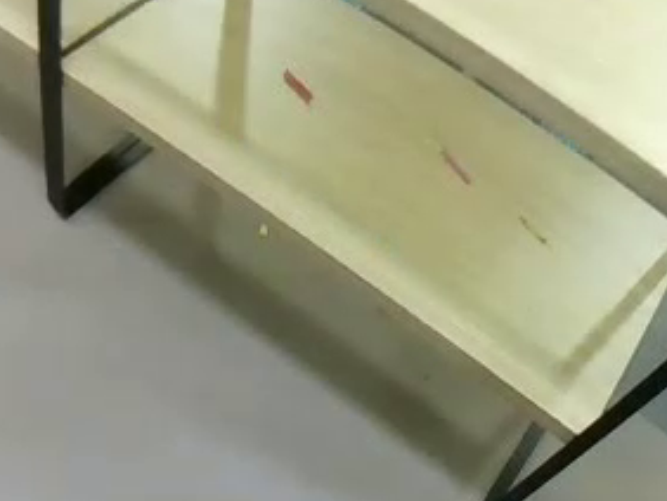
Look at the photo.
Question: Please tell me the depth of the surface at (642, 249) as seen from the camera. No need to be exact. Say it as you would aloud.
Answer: fifty-five centimetres

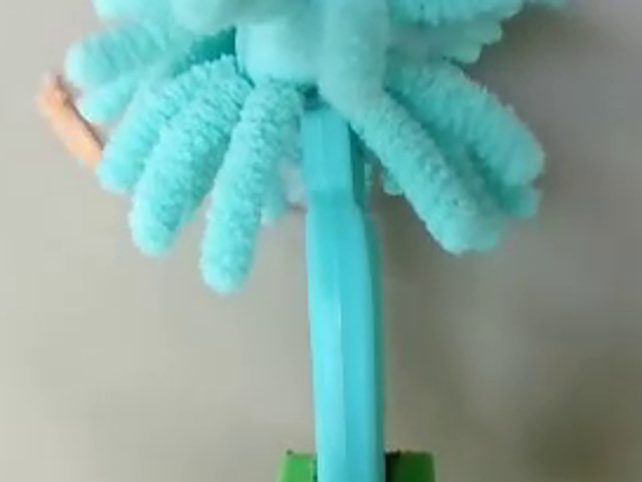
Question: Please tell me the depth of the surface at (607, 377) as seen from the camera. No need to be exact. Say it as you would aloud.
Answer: seventeen centimetres

